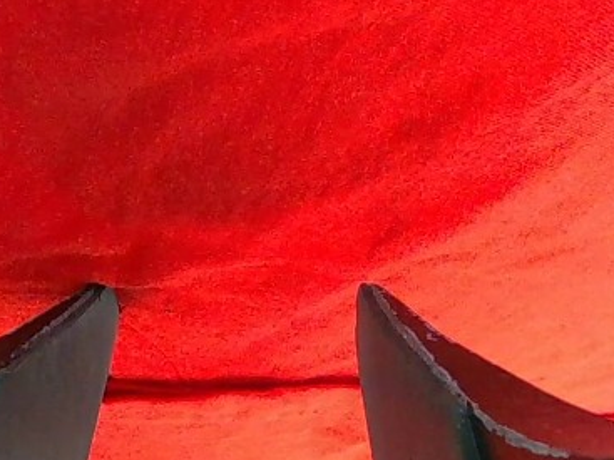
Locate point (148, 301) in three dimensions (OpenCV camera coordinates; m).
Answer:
(-0.038, 0.017, 0.155)

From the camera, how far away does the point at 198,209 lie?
0.441ft

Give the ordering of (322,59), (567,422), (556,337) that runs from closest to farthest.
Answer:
(567,422)
(322,59)
(556,337)

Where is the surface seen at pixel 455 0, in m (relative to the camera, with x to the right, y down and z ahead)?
(0.026, -0.041, 0.117)

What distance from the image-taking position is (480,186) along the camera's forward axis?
0.160 m

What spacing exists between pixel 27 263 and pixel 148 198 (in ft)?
0.093

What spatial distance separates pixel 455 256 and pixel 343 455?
0.118 metres

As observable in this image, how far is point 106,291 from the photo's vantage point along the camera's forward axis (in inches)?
5.49

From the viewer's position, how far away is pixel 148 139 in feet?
0.391

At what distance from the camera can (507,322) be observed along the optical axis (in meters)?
0.222

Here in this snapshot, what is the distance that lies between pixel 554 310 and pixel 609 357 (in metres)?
0.064

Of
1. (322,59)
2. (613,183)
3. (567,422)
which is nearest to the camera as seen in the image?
(567,422)

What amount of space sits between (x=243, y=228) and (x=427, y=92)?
0.156 ft

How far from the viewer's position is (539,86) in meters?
0.139

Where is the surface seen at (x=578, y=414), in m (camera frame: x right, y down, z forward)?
(0.031, 0.021, 0.079)

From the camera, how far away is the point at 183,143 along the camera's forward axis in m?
0.123

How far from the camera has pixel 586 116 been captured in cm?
15.1

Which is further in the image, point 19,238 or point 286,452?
point 286,452

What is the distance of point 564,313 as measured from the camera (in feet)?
0.746

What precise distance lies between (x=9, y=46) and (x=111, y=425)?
131mm

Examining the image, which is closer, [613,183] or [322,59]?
[322,59]

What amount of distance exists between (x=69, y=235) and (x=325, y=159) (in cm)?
5.4

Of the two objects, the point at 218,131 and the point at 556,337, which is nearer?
the point at 218,131
